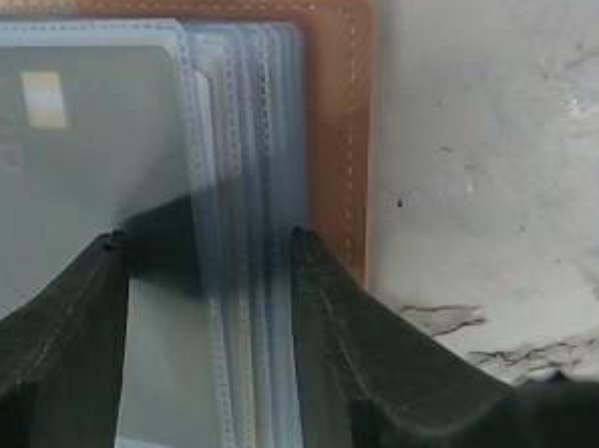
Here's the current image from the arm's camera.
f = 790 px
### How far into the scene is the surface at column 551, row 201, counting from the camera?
roughly 6.0 inches

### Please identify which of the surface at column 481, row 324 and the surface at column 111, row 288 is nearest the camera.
the surface at column 111, row 288

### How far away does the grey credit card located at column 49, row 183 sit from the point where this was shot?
roughly 5.8 inches

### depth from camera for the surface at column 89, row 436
roughly 4.0 inches

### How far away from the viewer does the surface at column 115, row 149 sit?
roughly 5.5 inches

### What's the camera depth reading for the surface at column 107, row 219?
roughly 5.8 inches

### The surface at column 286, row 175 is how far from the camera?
roughly 5.7 inches

